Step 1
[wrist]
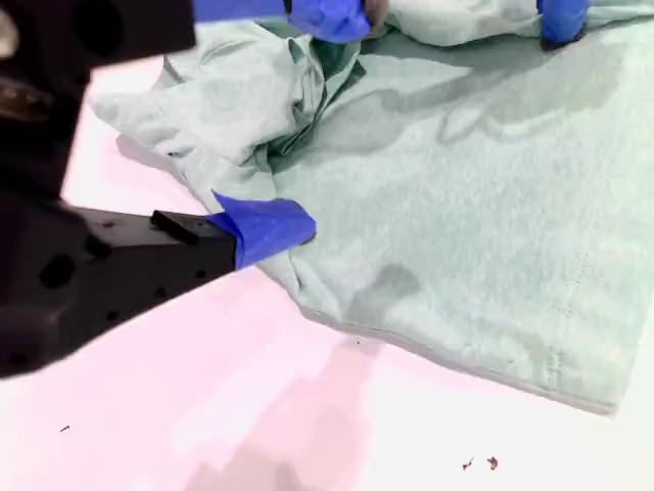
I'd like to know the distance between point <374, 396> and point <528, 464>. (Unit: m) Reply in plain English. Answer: The distance from point <374, 396> to point <528, 464> is 0.042 m.
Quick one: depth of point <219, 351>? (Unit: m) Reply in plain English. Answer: Along the camera's viewing axis, point <219, 351> is 0.155 m out.
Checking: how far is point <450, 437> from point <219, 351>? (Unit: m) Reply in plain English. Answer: The direct distance between point <450, 437> and point <219, 351> works out to 0.083 m.
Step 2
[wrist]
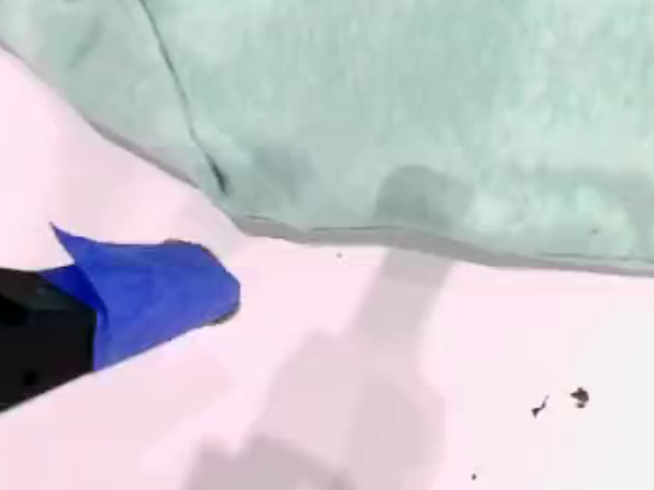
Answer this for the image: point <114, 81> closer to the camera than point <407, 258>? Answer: no
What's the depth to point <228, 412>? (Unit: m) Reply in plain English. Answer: The range from the camera to point <228, 412> is 0.147 m.
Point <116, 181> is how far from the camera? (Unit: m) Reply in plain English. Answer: Looking through the camera, point <116, 181> is about 0.169 m away.
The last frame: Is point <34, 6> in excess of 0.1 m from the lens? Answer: yes
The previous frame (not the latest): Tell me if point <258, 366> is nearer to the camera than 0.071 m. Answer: no
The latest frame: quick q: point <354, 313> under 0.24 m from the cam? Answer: yes
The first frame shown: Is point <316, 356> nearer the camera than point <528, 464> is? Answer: no
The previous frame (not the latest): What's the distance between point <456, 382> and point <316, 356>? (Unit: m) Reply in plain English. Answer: Point <316, 356> lies at a distance from point <456, 382> of about 0.044 m.
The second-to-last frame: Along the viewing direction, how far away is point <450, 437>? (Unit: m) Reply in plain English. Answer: Looking through the camera, point <450, 437> is about 0.115 m away.
